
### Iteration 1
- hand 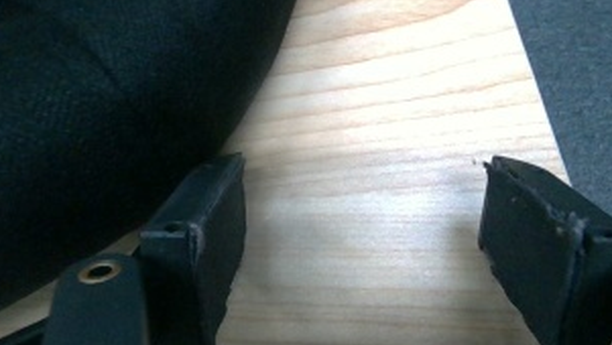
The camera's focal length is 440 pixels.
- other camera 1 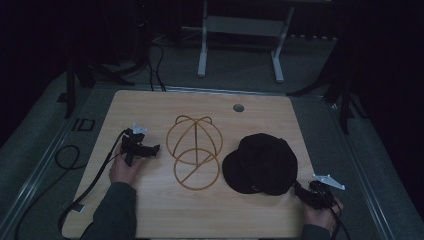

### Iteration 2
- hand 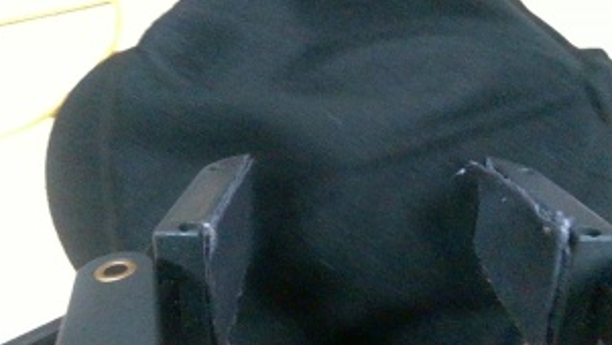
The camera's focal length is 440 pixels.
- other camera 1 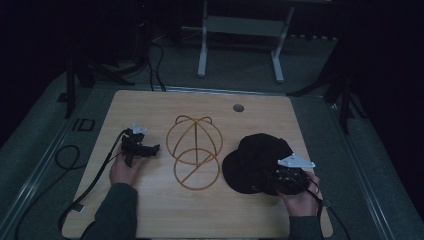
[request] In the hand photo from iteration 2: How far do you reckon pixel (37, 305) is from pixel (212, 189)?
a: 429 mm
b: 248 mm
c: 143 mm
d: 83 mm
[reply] c
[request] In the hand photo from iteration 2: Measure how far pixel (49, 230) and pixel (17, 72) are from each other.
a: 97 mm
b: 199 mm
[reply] a
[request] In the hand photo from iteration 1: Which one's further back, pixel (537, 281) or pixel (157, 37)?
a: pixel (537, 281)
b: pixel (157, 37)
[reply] b
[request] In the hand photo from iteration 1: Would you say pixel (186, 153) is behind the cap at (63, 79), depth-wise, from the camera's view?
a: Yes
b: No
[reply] a
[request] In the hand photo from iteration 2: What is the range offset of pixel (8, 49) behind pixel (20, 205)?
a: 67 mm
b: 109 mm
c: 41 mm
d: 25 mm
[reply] c
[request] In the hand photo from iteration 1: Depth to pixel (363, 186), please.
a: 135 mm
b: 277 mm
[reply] a
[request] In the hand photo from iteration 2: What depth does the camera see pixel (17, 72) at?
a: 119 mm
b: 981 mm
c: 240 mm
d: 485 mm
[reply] c
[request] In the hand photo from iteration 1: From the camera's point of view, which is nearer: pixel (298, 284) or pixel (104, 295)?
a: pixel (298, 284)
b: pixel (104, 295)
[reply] b
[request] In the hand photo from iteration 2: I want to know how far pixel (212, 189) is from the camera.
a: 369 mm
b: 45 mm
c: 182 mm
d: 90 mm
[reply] d
